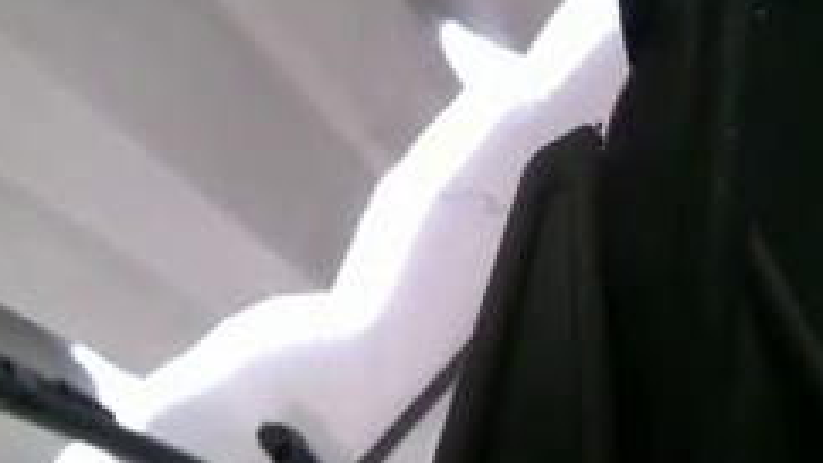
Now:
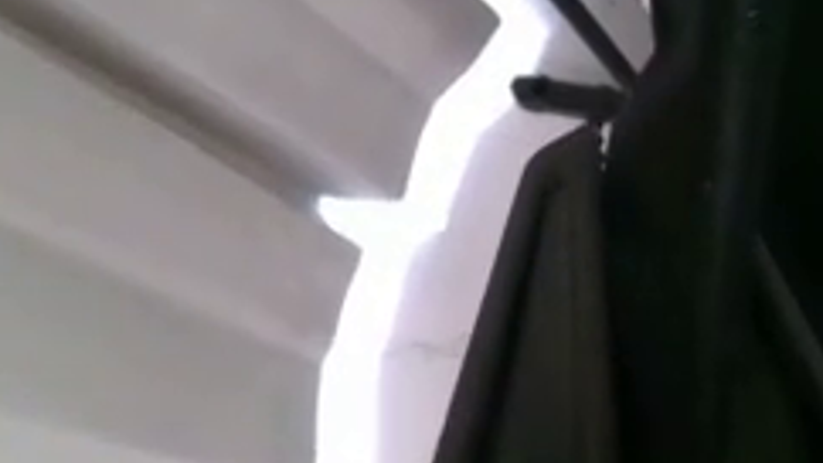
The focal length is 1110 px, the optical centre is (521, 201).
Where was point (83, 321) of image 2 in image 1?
[189, 46]
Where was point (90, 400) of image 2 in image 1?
[168, 121]
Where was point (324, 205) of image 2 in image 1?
[448, 30]
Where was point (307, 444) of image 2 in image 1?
[341, 244]
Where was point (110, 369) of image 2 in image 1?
[196, 101]
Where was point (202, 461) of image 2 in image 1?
[245, 219]
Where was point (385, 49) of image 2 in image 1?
out of view
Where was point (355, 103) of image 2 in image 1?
out of view
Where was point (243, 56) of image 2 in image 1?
out of view
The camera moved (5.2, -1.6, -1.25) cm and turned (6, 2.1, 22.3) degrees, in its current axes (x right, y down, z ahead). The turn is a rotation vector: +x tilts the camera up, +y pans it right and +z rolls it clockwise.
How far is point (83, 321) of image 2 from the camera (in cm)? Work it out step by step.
Match in image 1: (189, 46)
Lens distortion: small
Without the rotation = (189, 46) rotated by (-6, -2.1, -22.3) degrees = (134, 305)
Parallax in x = 134 - 83 = 51 px
Pixels from centre = 134 - 521 = -387 px
Depth = (focal length · move right - pixels from centre · move ahead) / parallax = (1110 · 5.2 - (-387) · (-1.25)) / 51 = (5772 - 483.75) / 51 = 5288.25 / 51 = 103.7 cm
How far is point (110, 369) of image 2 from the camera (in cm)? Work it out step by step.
Match in image 1: (196, 101)
Lens distortion: small
Without the rotation = (196, 101) rotated by (-6, -2.1, -22.3) degrees = (160, 354)
Parallax in x = 160 - 110 = 50 px
Pixels from centre = 160 - 521 = -361 px
Depth = (focal length · move right - pixels from centre · move ahead) / parallax = (1110 · 5.2 - (-361) · (-1.25)) / 50 = (5772 - 451.25) / 50 = 5320.75 / 50 = 106.4 cm
